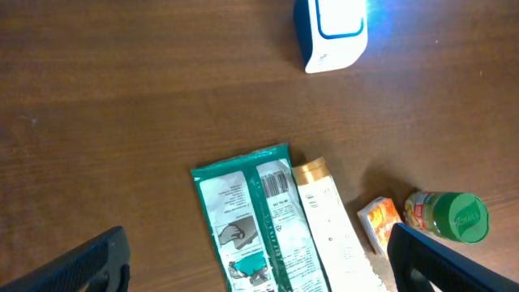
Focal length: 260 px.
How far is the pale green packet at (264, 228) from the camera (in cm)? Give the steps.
Actual size ≈ 13.0 cm
Opposite edges: (213, 243), (304, 217)
Size in pixels = √((304 − 213)² + (243 − 217)²) = 95 px
Depth = focal length × actual size ÷ size in pixels = 260 × 13.0 ÷ 95 = 35.6 cm
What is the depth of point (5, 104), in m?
0.329
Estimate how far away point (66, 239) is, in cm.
32.1
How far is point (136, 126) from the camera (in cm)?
35.9
